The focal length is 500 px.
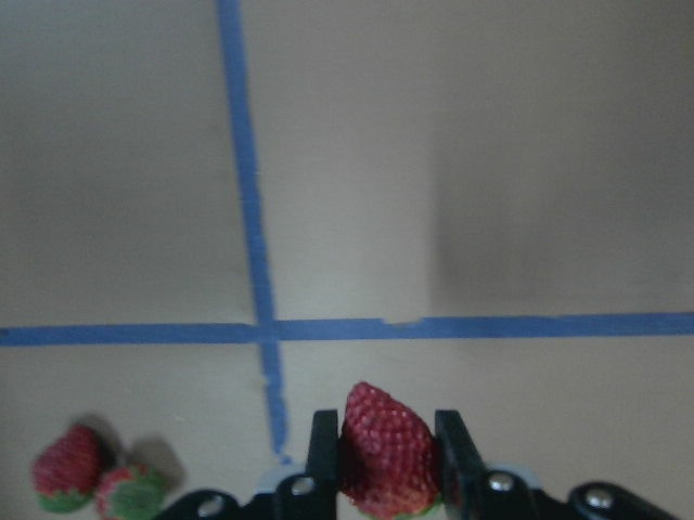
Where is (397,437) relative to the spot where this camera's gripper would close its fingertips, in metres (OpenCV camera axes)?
(0.001, -0.009, -0.020)

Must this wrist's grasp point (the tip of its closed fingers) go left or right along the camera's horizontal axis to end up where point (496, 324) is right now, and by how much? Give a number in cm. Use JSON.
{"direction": "right", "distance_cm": 5.2}

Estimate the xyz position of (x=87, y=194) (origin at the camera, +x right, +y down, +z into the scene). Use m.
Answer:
(-0.120, -0.031, 0.232)

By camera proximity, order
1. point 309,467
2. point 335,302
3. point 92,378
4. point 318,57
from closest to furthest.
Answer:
point 309,467, point 318,57, point 335,302, point 92,378

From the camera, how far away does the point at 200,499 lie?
0.343ft

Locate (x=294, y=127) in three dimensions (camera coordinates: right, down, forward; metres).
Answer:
(-0.023, -0.057, 0.213)

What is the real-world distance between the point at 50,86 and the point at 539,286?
0.759 feet

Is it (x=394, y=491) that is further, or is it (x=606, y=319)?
(x=606, y=319)

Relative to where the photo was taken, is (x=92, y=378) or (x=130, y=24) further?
(x=92, y=378)

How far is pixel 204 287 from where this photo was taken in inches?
9.19

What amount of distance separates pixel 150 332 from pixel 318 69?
14.4 cm

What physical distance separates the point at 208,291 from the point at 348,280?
0.066 m

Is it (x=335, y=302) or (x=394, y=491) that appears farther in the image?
(x=335, y=302)

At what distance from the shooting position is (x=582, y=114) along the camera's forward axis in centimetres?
19.6

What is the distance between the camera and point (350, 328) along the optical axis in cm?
22.8

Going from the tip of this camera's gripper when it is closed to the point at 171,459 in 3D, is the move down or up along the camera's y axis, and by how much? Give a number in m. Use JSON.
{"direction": "down", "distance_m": 0.044}

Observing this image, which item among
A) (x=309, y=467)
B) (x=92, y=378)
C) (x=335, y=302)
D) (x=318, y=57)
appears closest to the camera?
(x=309, y=467)

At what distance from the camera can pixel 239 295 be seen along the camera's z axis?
23.2 cm

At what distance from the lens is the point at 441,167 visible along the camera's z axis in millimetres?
208

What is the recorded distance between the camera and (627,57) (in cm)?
19.0

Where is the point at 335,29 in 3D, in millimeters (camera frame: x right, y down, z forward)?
(-5, -93, 202)

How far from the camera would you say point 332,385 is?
235 mm

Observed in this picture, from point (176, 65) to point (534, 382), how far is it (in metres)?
0.207

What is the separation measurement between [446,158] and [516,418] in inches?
4.74

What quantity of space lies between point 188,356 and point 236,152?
101mm

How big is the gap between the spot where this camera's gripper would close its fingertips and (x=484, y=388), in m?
0.081

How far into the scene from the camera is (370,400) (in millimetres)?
151
